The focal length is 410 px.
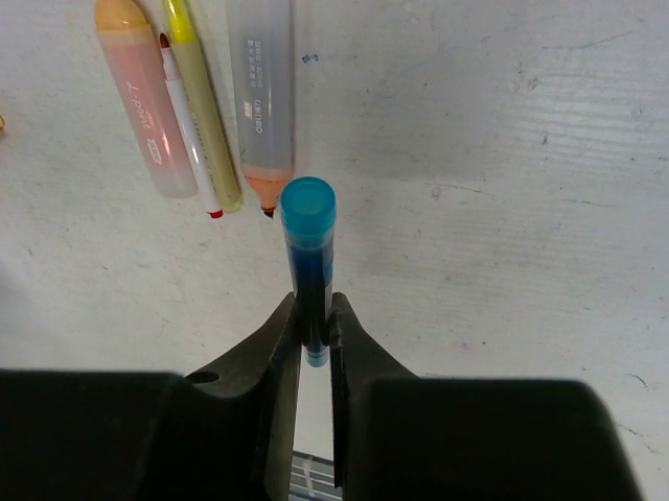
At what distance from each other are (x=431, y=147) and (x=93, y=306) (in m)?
0.294

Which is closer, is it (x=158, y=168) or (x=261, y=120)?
(x=261, y=120)

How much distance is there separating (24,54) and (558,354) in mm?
313

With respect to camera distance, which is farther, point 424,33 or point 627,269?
point 627,269

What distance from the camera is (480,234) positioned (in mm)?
189

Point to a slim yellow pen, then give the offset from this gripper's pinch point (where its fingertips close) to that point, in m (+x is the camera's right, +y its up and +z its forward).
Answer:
[200, 104], offset (-0.052, 0.083, 0.027)

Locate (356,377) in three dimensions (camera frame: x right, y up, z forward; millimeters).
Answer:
(4, -22, 76)

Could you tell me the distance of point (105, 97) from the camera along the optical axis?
200 mm

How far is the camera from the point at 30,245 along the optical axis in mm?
298

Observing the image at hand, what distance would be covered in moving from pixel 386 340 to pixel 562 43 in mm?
176

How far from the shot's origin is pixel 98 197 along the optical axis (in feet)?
0.805

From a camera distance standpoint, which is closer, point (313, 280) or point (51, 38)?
point (313, 280)

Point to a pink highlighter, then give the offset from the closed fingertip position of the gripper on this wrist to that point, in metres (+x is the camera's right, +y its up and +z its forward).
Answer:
(141,99), offset (-0.078, 0.086, 0.029)

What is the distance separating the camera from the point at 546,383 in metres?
0.035

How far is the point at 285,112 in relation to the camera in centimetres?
17.0

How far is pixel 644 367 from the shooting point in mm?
209

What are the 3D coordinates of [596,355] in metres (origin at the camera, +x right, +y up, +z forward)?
(0.138, -0.052, 0.213)

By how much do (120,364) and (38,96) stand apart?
0.829ft

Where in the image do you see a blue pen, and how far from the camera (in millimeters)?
(308, 235), 84 millimeters

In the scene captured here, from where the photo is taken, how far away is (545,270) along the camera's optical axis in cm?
19.1

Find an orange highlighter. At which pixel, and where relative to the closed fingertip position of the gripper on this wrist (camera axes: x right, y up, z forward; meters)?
(260,94), offset (-0.023, 0.081, 0.012)
